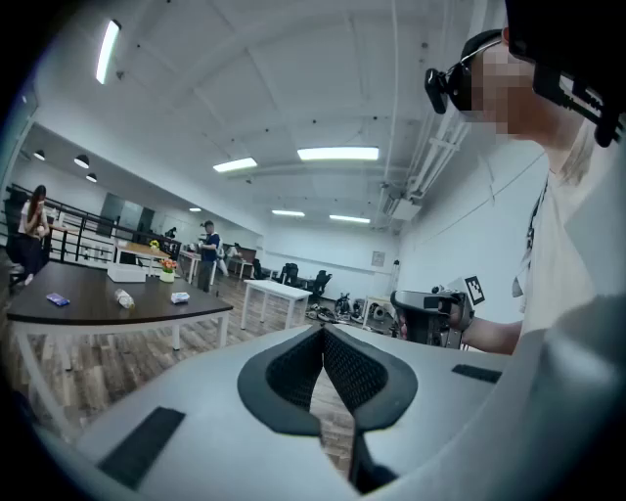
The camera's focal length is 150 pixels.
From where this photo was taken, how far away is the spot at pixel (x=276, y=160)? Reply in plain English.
It's about 3.41 metres away.
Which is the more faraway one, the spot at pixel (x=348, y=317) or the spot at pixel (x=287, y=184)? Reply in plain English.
Probably the spot at pixel (x=287, y=184).
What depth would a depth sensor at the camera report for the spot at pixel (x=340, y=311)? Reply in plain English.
Estimated at 4.13 metres.
